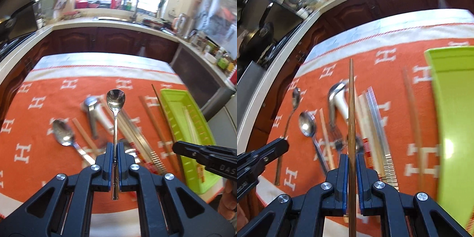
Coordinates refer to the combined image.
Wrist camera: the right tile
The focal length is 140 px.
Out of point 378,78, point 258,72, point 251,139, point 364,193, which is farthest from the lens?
point 258,72

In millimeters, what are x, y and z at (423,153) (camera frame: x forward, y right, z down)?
(165, 91, 46)

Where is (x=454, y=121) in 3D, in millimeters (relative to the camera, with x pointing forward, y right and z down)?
(158, 139, 3)

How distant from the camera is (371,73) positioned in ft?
0.93

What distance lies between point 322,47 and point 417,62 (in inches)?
16.56

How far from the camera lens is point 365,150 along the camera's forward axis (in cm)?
20.7

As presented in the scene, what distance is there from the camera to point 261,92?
0.43 m

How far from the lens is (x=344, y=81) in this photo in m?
0.32

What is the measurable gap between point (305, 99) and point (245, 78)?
0.31m

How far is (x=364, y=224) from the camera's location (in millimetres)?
154

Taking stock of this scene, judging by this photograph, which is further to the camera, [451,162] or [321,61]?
[321,61]

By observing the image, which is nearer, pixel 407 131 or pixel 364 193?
pixel 364 193

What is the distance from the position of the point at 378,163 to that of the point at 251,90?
54.8 centimetres

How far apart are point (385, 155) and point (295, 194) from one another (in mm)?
206

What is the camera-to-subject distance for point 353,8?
0.66 meters

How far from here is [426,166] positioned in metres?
0.16

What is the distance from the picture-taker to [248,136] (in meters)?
0.38

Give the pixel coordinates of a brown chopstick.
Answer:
(351,110)
